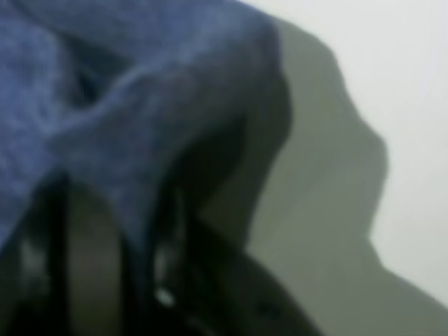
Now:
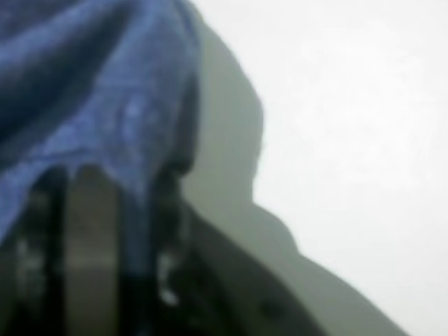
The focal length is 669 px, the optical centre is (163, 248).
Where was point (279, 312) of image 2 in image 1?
on the gripper
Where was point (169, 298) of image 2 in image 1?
on the gripper
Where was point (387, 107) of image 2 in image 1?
out of view
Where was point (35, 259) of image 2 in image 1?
on the gripper
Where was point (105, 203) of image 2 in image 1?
on the gripper
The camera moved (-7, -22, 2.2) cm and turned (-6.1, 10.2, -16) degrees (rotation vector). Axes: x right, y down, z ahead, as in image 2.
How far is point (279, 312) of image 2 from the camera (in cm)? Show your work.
Same point in image 1: it moves with the camera, so can't triangulate
Depth by eye ≈ 8.5 cm
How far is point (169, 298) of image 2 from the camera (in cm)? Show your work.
Same point in image 1: it moves with the camera, so can't triangulate
Depth by eye ≈ 9.2 cm
